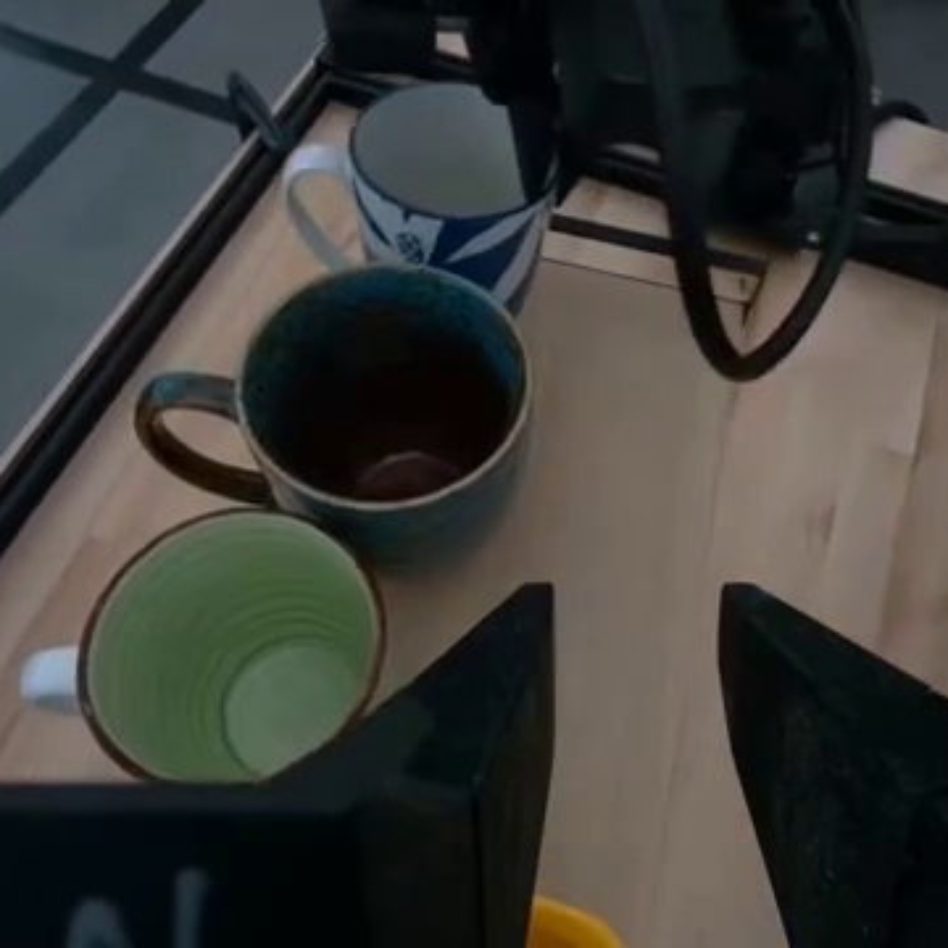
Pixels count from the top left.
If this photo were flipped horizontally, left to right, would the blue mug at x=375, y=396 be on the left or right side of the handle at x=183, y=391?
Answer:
left
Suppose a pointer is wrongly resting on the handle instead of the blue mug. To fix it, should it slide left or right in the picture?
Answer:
right
